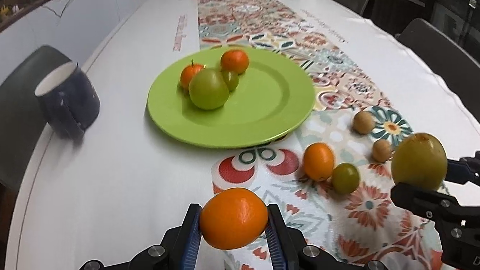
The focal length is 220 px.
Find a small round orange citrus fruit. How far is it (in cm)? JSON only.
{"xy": [234, 217], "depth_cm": 9.9}
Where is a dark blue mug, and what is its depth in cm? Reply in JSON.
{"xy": [67, 97], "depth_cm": 21.9}
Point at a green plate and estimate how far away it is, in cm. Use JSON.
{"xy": [272, 100], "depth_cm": 27.4}
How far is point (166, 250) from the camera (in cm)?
7.8
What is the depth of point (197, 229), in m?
0.102
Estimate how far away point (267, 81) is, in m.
0.300
